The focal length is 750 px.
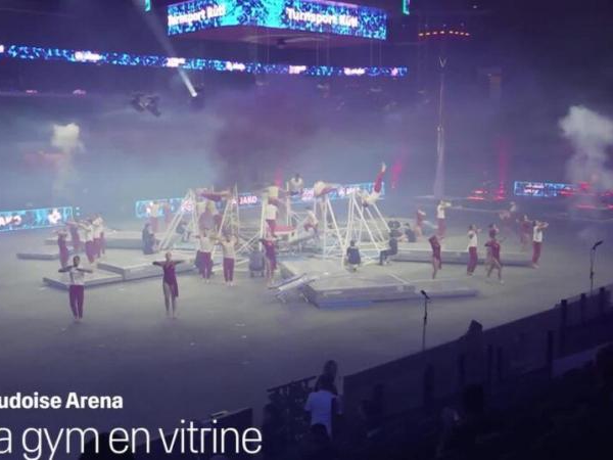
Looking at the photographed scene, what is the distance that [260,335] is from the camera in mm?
15392

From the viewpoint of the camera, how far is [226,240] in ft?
66.3

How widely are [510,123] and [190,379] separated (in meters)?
30.6

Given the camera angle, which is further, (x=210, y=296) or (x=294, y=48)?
(x=294, y=48)

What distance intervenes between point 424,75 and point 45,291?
25.3 m

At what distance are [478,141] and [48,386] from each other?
3270 centimetres

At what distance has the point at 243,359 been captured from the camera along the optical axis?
1381cm

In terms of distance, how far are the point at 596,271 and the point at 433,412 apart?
1378 centimetres

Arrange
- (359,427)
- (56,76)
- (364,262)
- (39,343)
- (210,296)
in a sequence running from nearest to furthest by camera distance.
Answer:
(359,427) < (39,343) < (210,296) < (364,262) < (56,76)

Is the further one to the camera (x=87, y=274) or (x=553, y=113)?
(x=553, y=113)

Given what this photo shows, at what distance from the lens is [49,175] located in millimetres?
32674

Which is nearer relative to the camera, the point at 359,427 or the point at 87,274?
the point at 359,427

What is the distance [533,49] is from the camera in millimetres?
36734

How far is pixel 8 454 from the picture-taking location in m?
9.79

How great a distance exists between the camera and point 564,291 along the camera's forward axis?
19359 mm

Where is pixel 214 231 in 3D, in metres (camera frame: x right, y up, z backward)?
(-2.91, -0.05, -23.48)

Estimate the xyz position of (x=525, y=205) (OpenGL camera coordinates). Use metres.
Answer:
(11.24, 1.23, -38.36)

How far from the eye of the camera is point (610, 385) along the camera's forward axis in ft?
22.4

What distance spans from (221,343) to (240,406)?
11.1ft

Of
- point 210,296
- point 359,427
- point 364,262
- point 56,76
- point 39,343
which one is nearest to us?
point 359,427

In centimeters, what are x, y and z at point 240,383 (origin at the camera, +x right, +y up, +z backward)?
(-111, -258, -1253)

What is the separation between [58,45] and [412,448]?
24367 millimetres

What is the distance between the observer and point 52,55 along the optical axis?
27.2m
